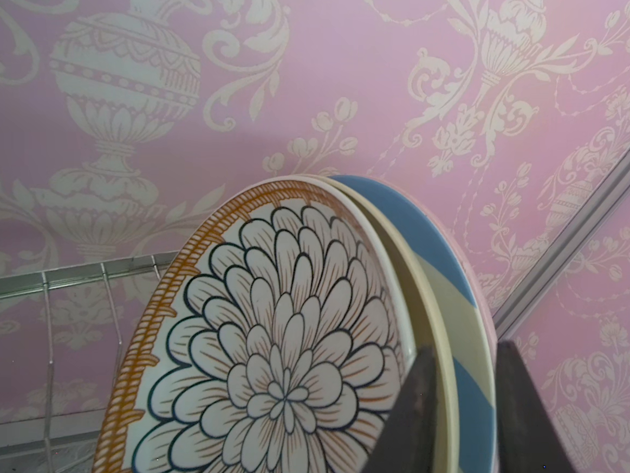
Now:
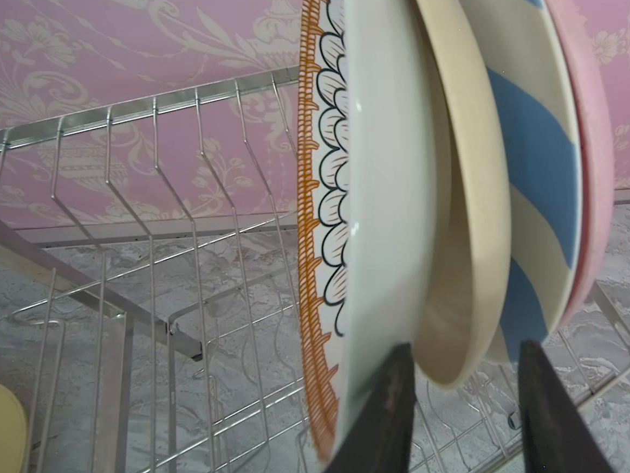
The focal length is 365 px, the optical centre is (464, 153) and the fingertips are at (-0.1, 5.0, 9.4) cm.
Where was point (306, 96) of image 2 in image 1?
[164, 300]
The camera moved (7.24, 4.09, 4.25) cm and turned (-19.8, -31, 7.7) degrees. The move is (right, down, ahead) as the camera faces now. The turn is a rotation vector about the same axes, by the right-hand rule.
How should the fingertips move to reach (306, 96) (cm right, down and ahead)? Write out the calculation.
Match in image 1: (164, 300)
Lens distortion: small
Corrected for the turn = (164, 300) rotated by (19.8, 31, -7.7) degrees = (428, 166)
Disparity in x = 428 - 306 = 122 px
Pixels from centre = 428 - 464 = -36 px
Depth = (focal length * move right - pixels from centre * move ahead) / disparity = (365 * 7.24 - (-36) * 4.25) / 122 = (2642.6 - (-153)) / 122 = 2795.6 / 122 = 22.9 cm
Right of the camera: about -9.9 cm
Down from the camera: about -3.3 cm
From the fingertips = (right, down, depth) - fingertips = (-9.9, -3.3, 22.9) - (-0.1, 5.0, 9.4) = (-9.8, -8.3, 13.5) cm
Between the fingers? no
